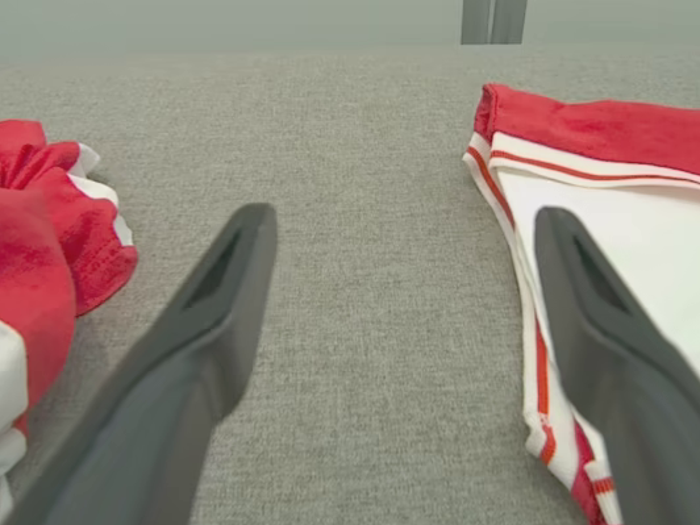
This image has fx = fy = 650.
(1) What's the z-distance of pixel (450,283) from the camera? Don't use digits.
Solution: twenty-six centimetres
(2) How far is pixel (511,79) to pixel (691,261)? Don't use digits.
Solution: twenty centimetres
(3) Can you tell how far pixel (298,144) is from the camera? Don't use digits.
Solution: thirty-four centimetres
